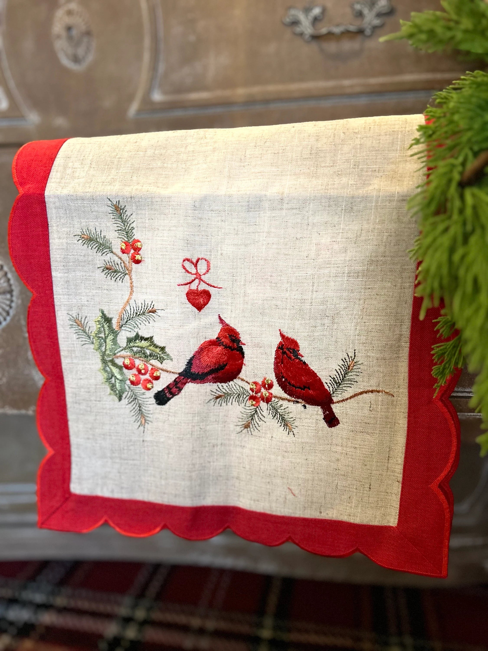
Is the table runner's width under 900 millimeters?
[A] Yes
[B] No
A

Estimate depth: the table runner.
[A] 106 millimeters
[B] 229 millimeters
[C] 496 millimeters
C

